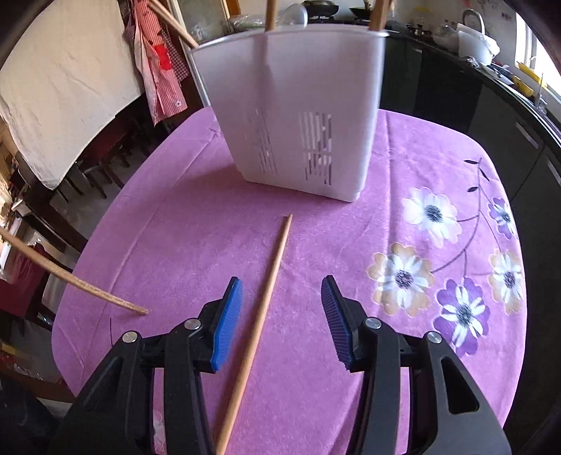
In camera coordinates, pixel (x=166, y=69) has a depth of 75.8 cm.
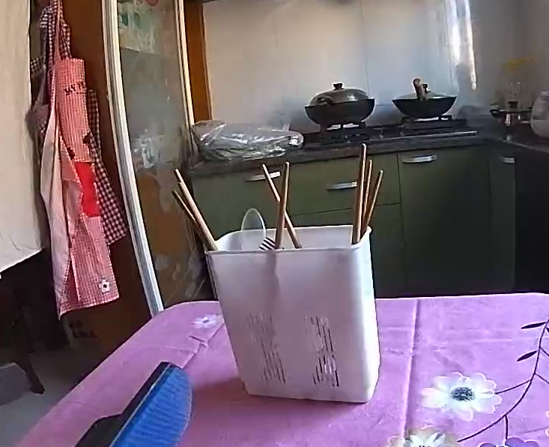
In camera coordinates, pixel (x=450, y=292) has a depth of 198.3 cm.
